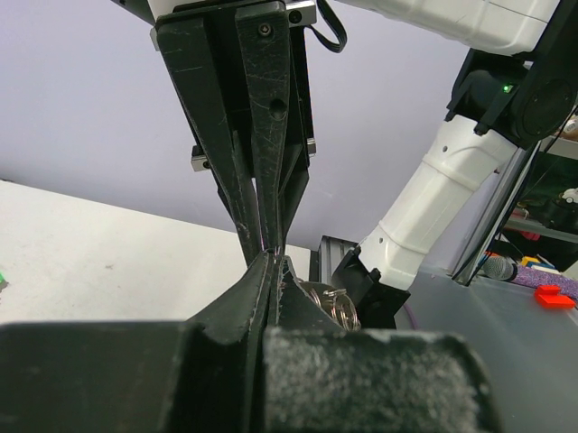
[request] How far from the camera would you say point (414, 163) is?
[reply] about 67.7 cm
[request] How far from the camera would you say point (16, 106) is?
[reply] about 69.4 cm
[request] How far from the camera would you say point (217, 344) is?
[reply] about 4.1 cm
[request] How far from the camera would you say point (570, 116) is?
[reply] about 32.5 cm
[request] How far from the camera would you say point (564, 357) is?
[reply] about 58.7 cm
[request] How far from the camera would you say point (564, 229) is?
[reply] about 116.2 cm
